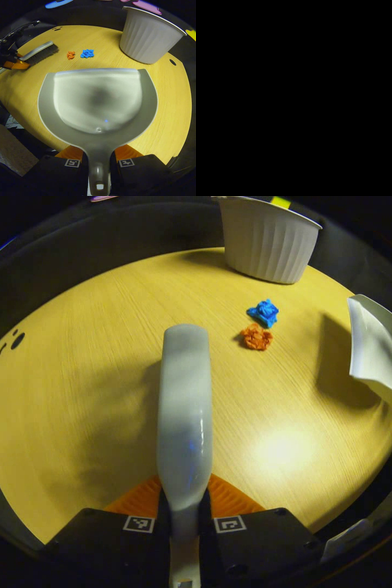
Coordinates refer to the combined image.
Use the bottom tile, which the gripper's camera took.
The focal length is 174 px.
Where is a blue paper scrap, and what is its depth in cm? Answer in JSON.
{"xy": [263, 313], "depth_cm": 18.9}
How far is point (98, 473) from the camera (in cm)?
15.1
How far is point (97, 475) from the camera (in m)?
0.15
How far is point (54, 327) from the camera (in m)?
0.24
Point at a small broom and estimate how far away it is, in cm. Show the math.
Position in the image: (184, 402)
Edge pixels: (156, 455), (212, 455)
Apparent size = 212 - 156 = 56 px
True size ≈ 3.5 cm
Depth = focal length · true size / apparent size = 174 · 3.5 / 56 = 10.9 cm
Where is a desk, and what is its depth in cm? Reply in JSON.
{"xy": [78, 387], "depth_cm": 19.0}
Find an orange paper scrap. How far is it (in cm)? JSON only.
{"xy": [257, 337], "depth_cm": 17.1}
